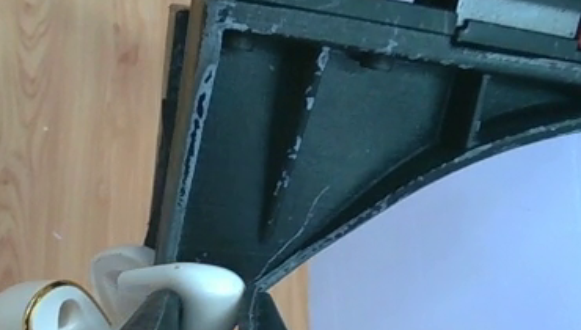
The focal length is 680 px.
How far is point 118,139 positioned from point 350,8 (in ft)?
1.123

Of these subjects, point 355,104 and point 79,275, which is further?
point 79,275

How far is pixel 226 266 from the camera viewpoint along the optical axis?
0.152 metres

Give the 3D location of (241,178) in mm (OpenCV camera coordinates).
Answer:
(-11, 3, 145)

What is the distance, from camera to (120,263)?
163 millimetres

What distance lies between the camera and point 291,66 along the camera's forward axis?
0.457 ft

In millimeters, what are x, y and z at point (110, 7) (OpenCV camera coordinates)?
(-124, -108, 464)

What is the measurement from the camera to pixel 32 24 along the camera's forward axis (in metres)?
0.402

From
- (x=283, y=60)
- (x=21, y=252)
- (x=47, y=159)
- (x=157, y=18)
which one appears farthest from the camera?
(x=157, y=18)

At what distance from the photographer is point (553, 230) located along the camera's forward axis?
1.757ft

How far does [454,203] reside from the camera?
58.0 centimetres

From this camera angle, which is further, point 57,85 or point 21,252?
point 57,85

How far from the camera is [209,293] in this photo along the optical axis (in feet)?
0.453

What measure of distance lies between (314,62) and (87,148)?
0.316 meters

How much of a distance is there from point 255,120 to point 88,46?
33.1 centimetres

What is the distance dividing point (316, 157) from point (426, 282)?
1.484 feet

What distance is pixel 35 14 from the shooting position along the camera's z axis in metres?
0.406

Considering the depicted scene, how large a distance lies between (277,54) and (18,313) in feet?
0.276

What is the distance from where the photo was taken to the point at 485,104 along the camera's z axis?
0.152 metres

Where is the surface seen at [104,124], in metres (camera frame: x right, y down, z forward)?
(-0.123, -0.026, 0.440)

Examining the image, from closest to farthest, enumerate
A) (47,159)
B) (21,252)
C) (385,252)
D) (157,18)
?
(21,252), (47,159), (157,18), (385,252)

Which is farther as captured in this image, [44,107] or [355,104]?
[44,107]

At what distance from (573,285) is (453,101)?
1.373 feet
